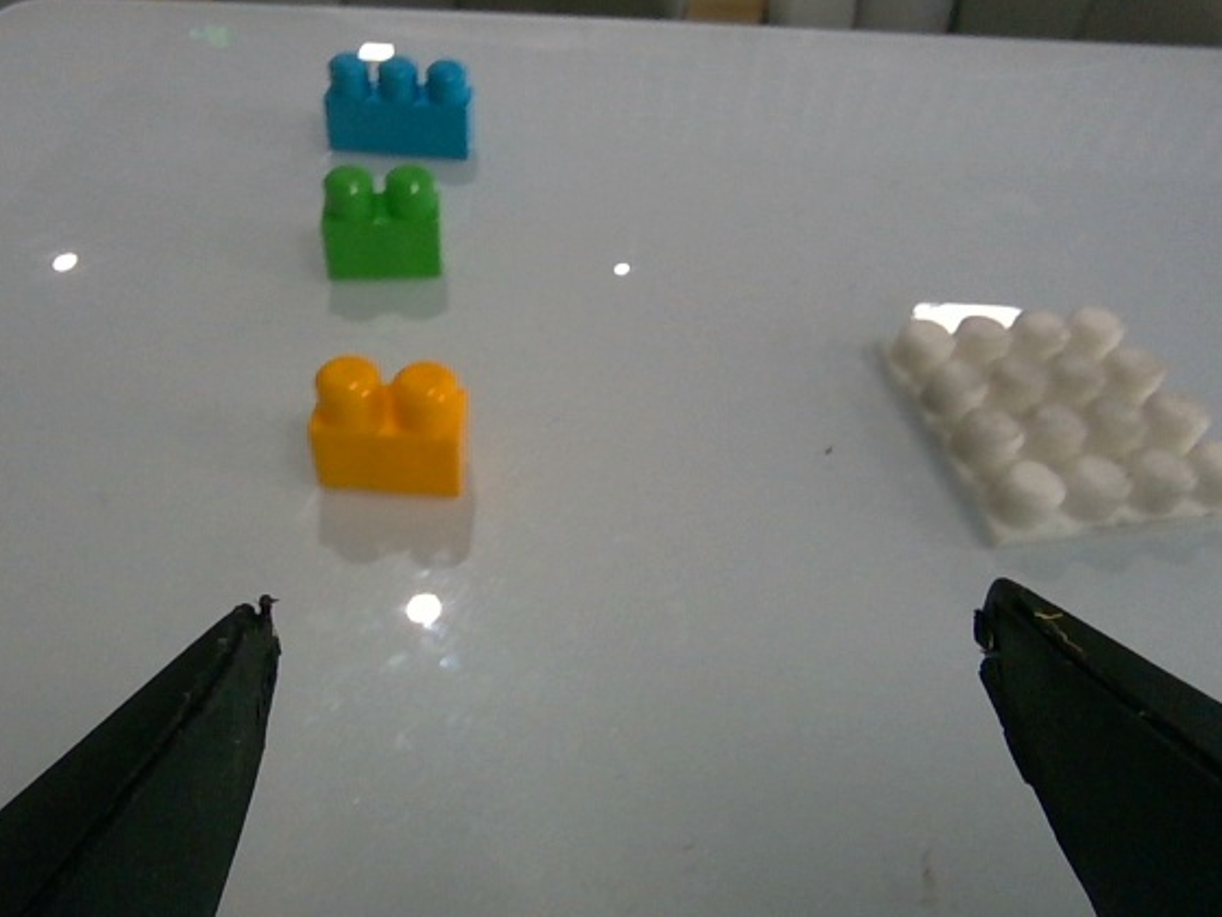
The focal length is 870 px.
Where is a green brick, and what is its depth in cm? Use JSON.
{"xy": [377, 231], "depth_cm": 47.0}
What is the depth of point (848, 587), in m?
0.362
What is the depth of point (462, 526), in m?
0.375
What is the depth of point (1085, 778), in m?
0.084
